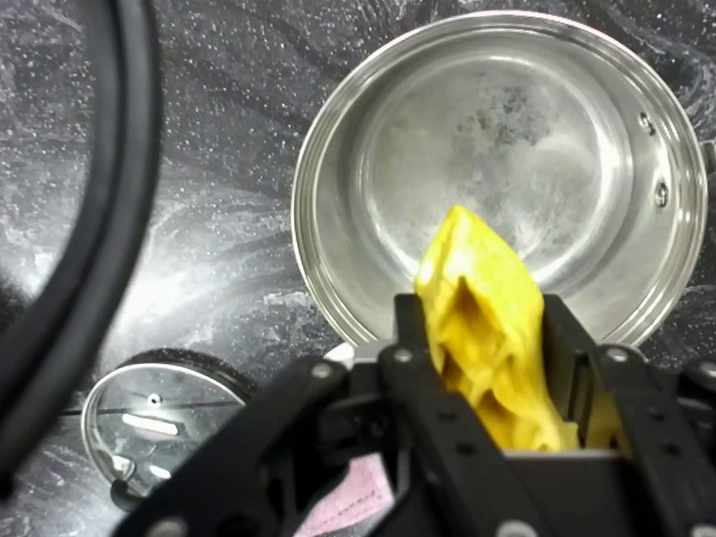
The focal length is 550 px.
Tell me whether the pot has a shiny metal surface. Yes, the pot is shiny metal.
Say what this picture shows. A black robotic gripper holds a yellow cloth-like item near a steel pot on a dark, speckled countertop.
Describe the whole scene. A black gripper holds a crumpled yellow item by the near edge of an open steel pot on a dark, speckled countertop. A round glass lid with a metal rim lies at the lower left, and part of a pink cloth is visible beneath the gripper. Thick black cables curve down the left side of the view.
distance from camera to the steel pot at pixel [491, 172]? 12.7 inches
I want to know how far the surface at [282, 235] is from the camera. 14.6 inches
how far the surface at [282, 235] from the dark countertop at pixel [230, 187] 1.8 inches
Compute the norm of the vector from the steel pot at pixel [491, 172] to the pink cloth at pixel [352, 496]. 8.8 inches
